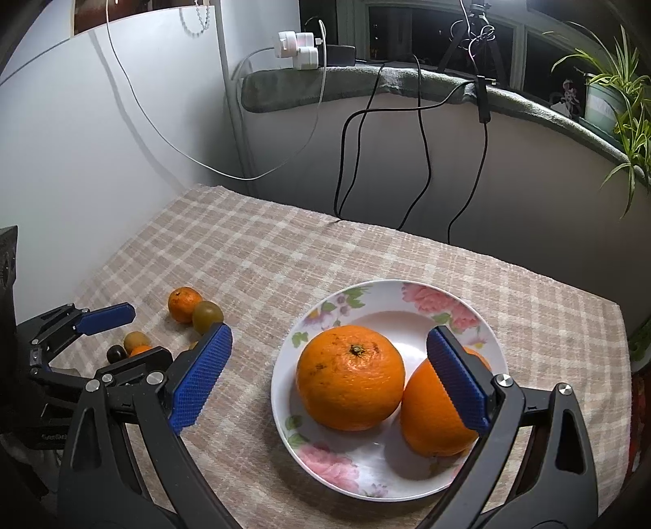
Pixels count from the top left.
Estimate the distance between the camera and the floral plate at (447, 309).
Maybe 195 millimeters.
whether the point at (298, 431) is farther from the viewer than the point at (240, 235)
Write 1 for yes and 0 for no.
0
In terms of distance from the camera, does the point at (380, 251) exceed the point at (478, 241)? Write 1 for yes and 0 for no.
0
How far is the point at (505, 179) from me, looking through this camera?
I'd estimate 303 millimeters.
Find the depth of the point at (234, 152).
524 millimeters or so.
